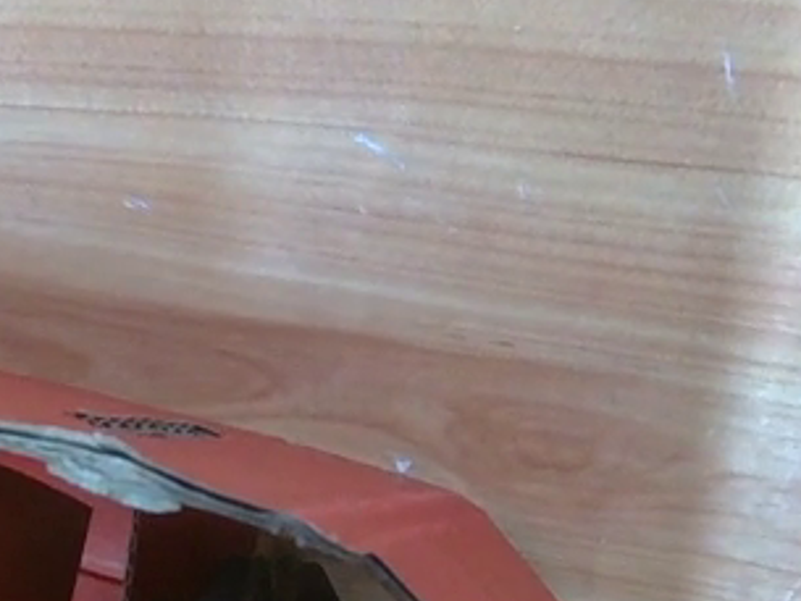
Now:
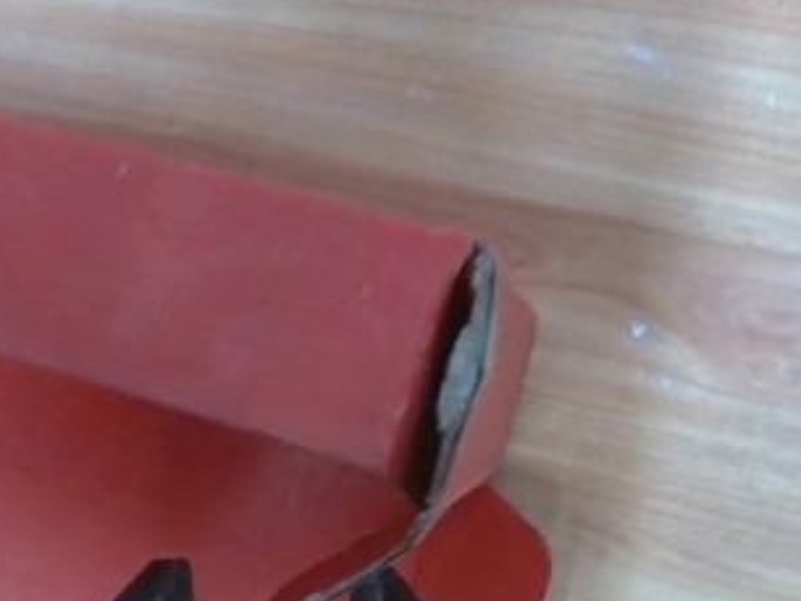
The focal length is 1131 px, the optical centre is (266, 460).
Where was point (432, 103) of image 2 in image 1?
[149, 215]
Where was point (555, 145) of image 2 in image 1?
[287, 255]
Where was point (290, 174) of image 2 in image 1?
[7, 304]
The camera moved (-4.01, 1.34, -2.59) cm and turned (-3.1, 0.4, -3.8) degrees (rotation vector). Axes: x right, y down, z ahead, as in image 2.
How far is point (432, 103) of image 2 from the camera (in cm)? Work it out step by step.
Match in image 1: (149, 215)
Lens distortion: small
Without the rotation = (149, 215) rotated by (3.1, -0.4, 3.8) degrees = (158, 142)
Disparity in x = 158 - 432 = -274 px
Pixels from centre = 158 - 266 = -108 px
Depth = (focal length · move right - pixels from centre · move ahead) / disparity = (1131 · (-4.01) - (-108) · (-2.59)) / (-274) = (-4535.31 - 279.72) / (-274) = -4815.03 / (-274) = 17.6 cm
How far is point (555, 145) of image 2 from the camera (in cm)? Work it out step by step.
Match in image 1: (287, 255)
Lens distortion: small
Without the rotation = (287, 255) rotated by (3.1, -0.4, 3.8) degrees = (295, 193)
Disparity in x = 295 - 555 = -260 px
Pixels from centre = 295 - 266 = 29 px
Depth = (focal length · move right - pixels from centre · move ahead) / disparity = (1131 · (-4.01) - 29 · (-2.59)) / (-260) = (-4535.31 - (-75.11)) / (-260) = -4460.2 / (-260) = 17.2 cm
